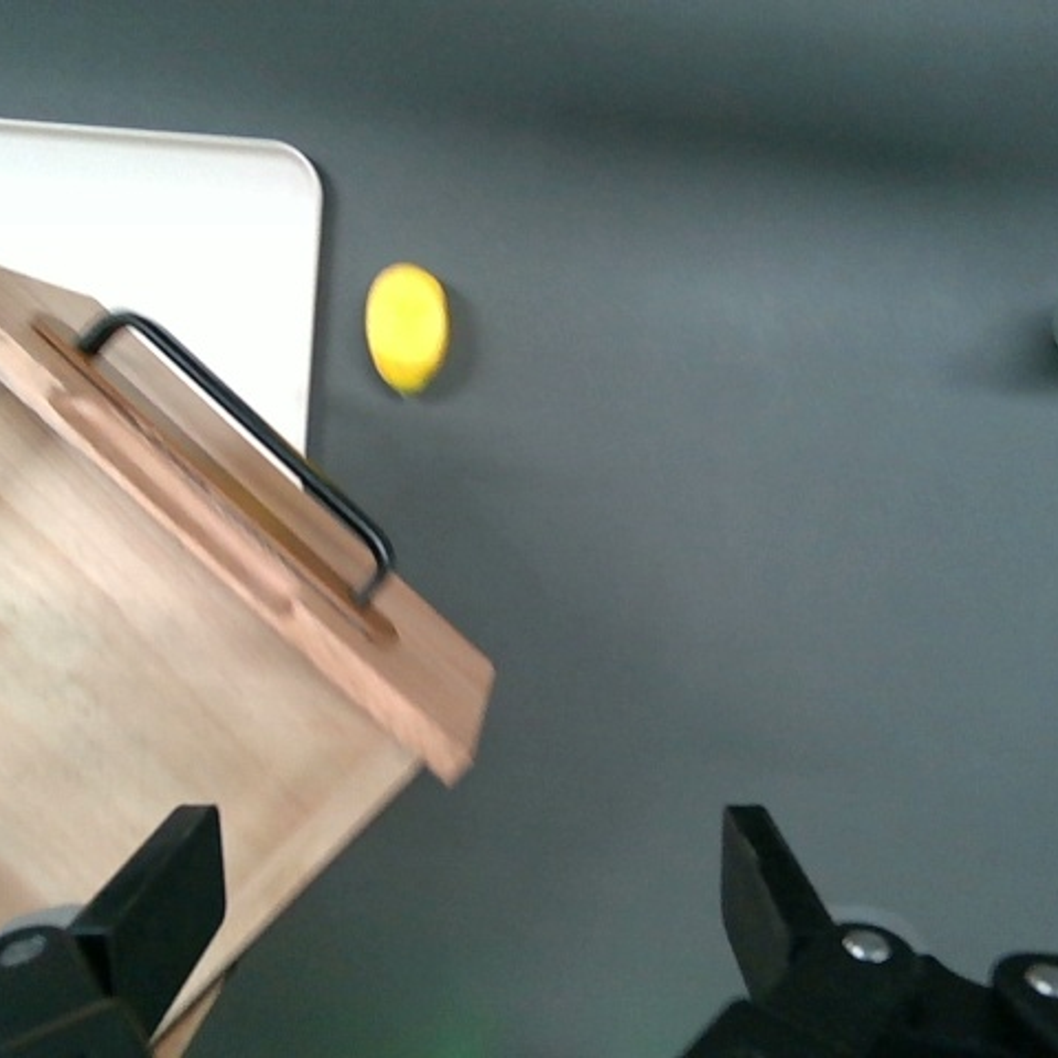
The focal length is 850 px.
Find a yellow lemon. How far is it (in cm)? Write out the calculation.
Pixel: (406, 303)
Edge pixels: (407, 263), (407, 393)
Span in the image = 393 - 263 = 130 px
True span ≈ 8.9 cm
Distance = focal length × true span / span in the image = 850 × 8.9 / 130 = 58.2 cm
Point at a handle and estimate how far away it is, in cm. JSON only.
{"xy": [117, 320], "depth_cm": 33.9}
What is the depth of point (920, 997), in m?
0.090
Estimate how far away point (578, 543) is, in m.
0.636
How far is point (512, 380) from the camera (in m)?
0.621
